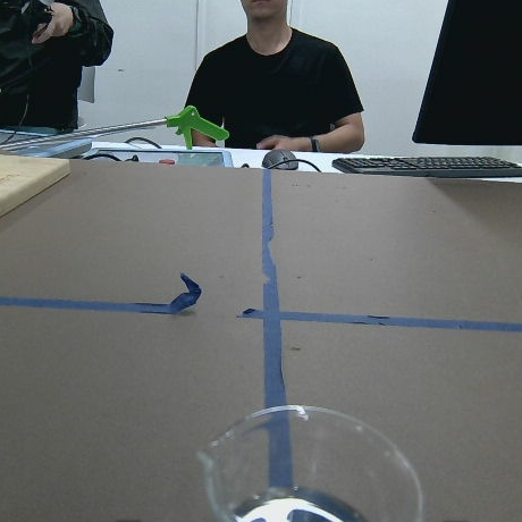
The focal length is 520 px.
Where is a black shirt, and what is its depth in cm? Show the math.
Location: (293, 91)
Endpoints: (187, 104), (349, 71)
Size in pixels = √((349 - 187)² + (104 - 71)²) = 165 px
Actual size ≈ 51.5 cm
Distance = focal length · actual size / size in pixels = 520 · 51.5 / 165 = 162.3 cm
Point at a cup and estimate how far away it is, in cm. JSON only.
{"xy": [293, 462], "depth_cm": 19.3}
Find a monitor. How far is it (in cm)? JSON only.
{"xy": [518, 78], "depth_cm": 73.3}
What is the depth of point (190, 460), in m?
0.206
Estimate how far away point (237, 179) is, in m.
0.633
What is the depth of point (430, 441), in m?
0.223
